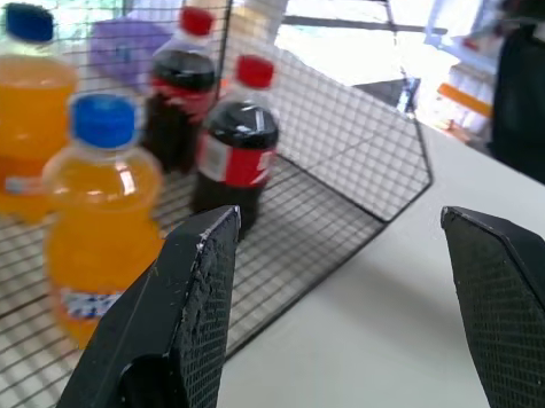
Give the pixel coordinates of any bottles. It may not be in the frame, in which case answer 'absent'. (104, 213)
